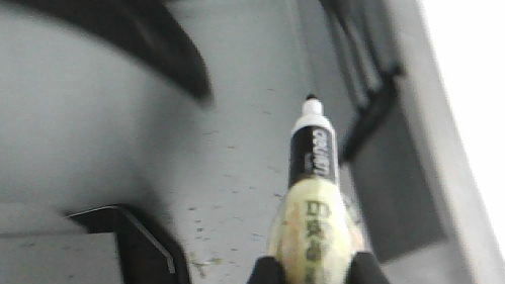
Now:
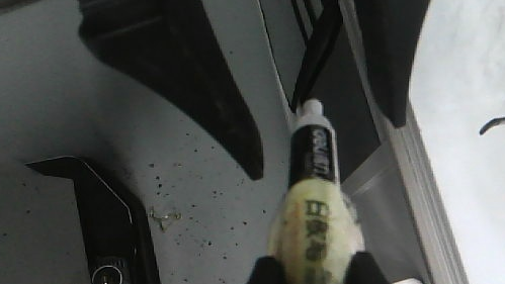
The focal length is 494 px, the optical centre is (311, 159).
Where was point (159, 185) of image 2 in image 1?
[199, 229]
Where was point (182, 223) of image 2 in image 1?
[222, 268]
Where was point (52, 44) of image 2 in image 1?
[93, 88]
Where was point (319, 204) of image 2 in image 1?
moved
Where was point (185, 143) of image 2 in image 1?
[224, 184]
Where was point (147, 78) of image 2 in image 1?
moved
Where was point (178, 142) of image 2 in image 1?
[217, 183]
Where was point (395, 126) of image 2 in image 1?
moved
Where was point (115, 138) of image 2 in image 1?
[155, 182]
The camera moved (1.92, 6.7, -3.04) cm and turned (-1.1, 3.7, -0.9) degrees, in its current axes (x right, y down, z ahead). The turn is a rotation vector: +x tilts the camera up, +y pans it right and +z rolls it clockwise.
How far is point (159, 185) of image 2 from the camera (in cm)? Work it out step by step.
Match in image 1: (199, 229)
Lens distortion: small
Corrected for the turn = (199, 229) rotated by (1.1, -3.7, 0.9) degrees = (164, 218)
Shift in y = 218 - 185 = 33 px
Pixels from centre = 218 - 159 = 59 px
Depth = (focal length · move down - pixels from centre · move ahead) / shift = (494 · 6.7 - 59 · (-3.04)) / 33 = (3309.8 - (-179.36)) / 33 = 3489.16 / 33 = 105.7 cm
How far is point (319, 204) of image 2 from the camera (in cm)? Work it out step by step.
Match in image 1: it moved, so can't triangulate
Depth ≈ 12.5 cm
